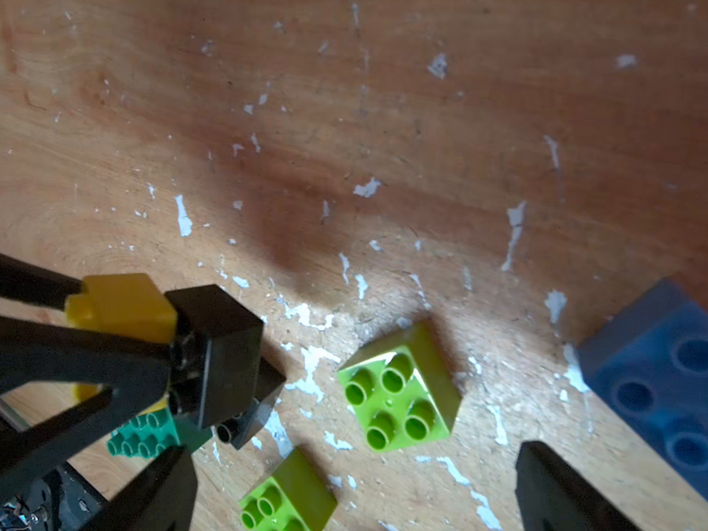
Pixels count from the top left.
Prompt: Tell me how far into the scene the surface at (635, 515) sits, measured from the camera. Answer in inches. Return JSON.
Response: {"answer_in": 4.7}

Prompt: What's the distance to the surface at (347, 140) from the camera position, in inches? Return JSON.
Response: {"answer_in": 5.3}

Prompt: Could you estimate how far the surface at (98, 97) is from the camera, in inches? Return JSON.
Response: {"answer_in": 7.7}

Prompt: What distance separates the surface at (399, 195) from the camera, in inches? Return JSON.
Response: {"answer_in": 5.2}

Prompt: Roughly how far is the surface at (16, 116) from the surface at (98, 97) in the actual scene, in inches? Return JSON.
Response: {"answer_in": 3.6}

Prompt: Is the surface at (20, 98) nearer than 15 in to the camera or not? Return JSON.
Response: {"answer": true}

